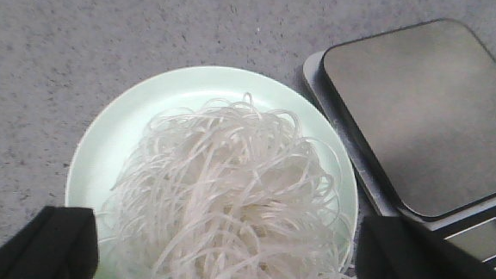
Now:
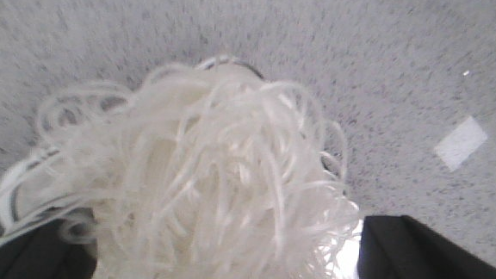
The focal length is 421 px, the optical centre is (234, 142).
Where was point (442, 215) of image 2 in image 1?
out of view
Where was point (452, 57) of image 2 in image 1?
out of view
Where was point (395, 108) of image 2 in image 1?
out of view
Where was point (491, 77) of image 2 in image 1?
out of view
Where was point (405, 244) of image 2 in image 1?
on the gripper
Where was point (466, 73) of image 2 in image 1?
out of view
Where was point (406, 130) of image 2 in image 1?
out of view
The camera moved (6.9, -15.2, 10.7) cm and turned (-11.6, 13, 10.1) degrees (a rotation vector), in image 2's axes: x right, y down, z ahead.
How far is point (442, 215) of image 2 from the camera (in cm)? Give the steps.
In image 1: out of view, so can't triangulate
Depth ≈ 28.1 cm
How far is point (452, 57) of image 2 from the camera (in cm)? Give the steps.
In image 1: out of view, so can't triangulate
Depth ≈ 32.7 cm
